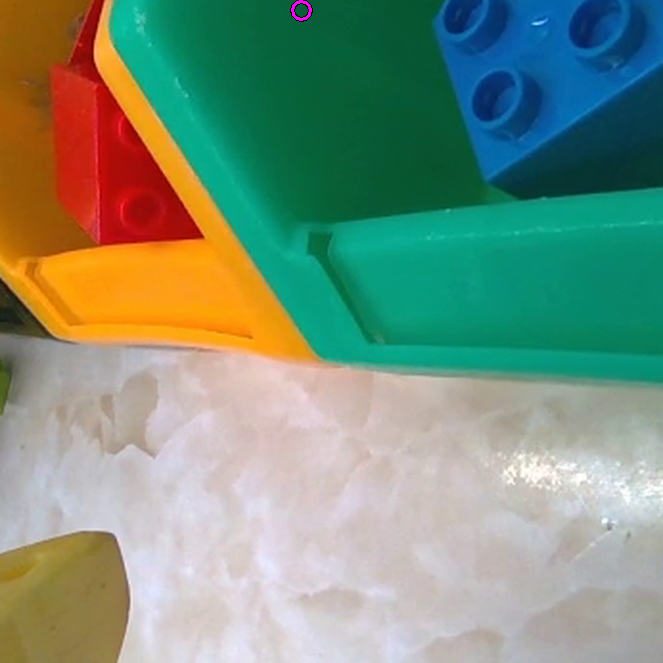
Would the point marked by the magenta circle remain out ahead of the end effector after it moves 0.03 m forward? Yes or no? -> Yes
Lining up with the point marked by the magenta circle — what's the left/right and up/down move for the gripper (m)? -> left 0.018, then up 0.060
